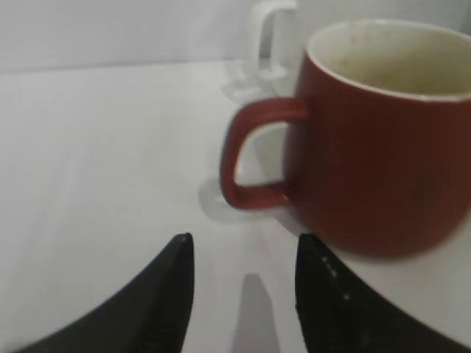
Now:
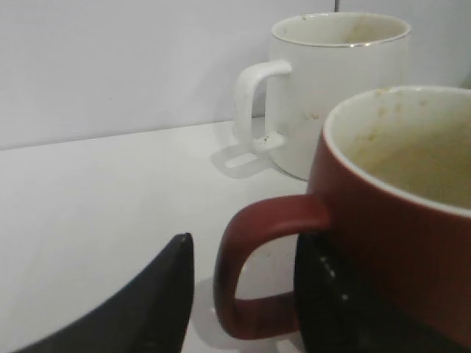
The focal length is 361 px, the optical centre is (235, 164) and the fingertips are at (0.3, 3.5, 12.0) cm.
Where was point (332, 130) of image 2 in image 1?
[314, 49]
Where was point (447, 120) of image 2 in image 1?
[407, 49]
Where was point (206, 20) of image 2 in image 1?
out of view
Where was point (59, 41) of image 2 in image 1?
out of view
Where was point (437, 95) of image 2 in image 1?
[397, 28]
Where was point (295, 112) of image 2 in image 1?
[297, 45]
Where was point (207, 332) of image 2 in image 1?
[214, 212]
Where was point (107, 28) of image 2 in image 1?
out of view
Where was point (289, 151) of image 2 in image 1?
[289, 82]
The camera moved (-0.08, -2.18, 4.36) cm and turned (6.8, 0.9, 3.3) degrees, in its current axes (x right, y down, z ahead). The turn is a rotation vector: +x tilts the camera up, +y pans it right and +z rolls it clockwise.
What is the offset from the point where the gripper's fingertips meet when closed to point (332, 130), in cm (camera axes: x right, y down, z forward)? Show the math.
In image 1: (314, 49)
Lens distortion: small
Corrected for the turn = (314, 49) rotated by (-6.8, -0.9, -3.3) degrees = (300, 91)
Parallax in y = 91 - 130 = -39 px
Pixels from centre = 91 - 164 = -73 px
Depth = (focal length × move down - pixels from centre × move ahead) / parallax = (361 × (-2.18) - (-73) × 4.36) / (-39) = (-786.98 - (-318.28)) / (-39) = -468.7 / (-39) = 12.0 cm
Right of the camera = (x - centre x) × depth / focal length = (332 - 235) × 12.0 / 361 = 3.2 cm
Down from the camera = (y - centre y) × depth / focal length = (130 - 164) × 12.0 / 361 = -1.1 cm
Offset = (right, down, depth) - fingertips = (3.2, -1.1, 12.0) - (0.3, 3.5, 12.0) = (2.9, -4.6, 0.0) cm
Between the fingers? no
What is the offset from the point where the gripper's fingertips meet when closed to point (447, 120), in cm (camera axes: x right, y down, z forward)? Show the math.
In image 1: (407, 49)
Lens distortion: small
Corrected for the turn = (407, 49) rotated by (-6.8, -0.9, -3.3) degrees = (389, 86)
Parallax in x = 389 - 447 = -58 px
Pixels from centre = 389 - 235 = 154 px
Depth = (focal length × move right - pixels from centre × move ahead) / parallax = (361 × (-0.08) - 154 × 4.36) / (-58) = (-28.88 - 671.44) / (-58) = -700.32 / (-58) = 12.1 cm
Right of the camera = (x - centre x) × depth / focal length = (447 - 235) × 12.1 / 361 = 7.1 cm
Down from the camera = (y - centre y) × depth / focal length = (120 - 164) × 12.1 / 361 = -1.5 cm
Offset = (right, down, depth) - fingertips = (7.1, -1.5, 12.1) - (0.3, 3.5, 12.0) = (6.8, -5.0, 0.1) cm
Between the fingers? no
